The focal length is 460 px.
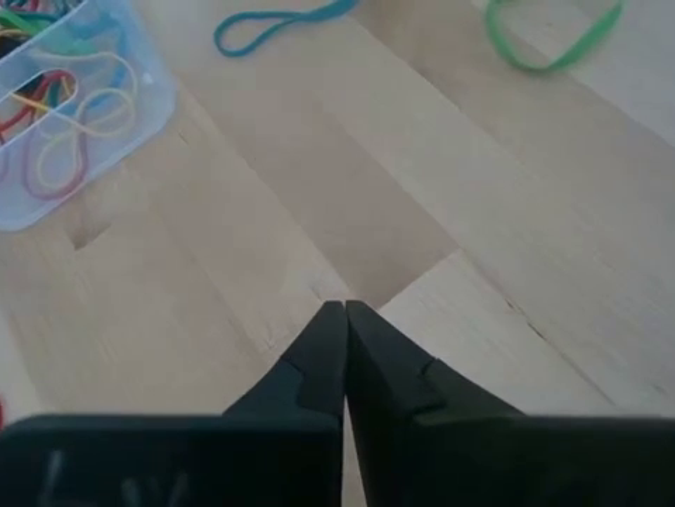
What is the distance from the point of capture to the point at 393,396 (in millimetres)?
68

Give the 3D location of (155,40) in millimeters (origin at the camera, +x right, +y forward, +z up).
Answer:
(-107, 260, 125)

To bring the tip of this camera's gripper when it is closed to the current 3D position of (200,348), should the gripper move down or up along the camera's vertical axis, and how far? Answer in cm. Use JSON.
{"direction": "down", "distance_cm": 2.3}

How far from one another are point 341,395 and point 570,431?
34 mm

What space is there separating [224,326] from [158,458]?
0.551ft

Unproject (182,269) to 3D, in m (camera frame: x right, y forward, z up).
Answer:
(-0.072, 0.208, -0.008)

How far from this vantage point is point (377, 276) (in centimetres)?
19.6

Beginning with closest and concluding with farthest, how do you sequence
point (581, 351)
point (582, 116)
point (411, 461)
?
1. point (411, 461)
2. point (581, 351)
3. point (582, 116)

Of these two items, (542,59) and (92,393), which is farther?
(542,59)

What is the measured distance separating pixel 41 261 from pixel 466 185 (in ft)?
0.683

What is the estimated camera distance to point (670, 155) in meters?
0.199

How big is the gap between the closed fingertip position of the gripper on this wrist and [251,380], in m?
0.093

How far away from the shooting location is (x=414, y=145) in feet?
0.705

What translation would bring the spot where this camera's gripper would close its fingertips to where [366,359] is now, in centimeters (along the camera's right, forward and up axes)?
(0.3, -2.9, 0.0)

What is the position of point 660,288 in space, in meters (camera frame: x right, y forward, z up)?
(0.121, 0.182, -0.013)

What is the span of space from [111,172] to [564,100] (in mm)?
222

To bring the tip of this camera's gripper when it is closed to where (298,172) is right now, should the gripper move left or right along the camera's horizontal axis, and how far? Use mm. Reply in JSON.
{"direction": "left", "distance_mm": 20}

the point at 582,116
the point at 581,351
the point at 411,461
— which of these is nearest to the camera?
the point at 411,461

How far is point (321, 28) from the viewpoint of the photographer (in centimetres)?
24.6

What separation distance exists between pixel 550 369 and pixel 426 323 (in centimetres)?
4.7

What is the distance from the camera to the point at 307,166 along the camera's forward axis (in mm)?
218

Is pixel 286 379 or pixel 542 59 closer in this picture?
pixel 286 379

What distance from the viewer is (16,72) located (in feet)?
0.529

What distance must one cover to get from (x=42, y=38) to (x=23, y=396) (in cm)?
15.3

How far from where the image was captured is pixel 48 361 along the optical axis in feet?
0.658

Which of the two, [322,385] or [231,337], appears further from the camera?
[231,337]

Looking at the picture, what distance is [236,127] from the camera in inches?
9.09
